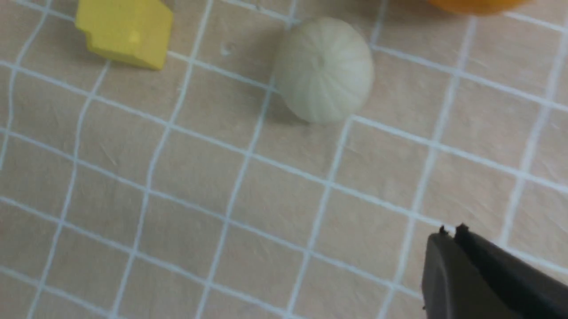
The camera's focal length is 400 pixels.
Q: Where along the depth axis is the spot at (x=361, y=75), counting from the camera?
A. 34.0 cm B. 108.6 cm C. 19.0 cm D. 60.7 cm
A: C
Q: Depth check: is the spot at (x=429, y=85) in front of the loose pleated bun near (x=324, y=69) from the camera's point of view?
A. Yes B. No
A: B
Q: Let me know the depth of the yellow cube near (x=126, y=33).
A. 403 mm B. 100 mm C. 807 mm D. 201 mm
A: D
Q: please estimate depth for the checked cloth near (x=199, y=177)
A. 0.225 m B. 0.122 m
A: A
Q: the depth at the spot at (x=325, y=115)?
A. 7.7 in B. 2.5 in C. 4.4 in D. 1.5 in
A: A
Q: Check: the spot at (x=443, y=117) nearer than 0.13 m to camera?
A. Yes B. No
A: B
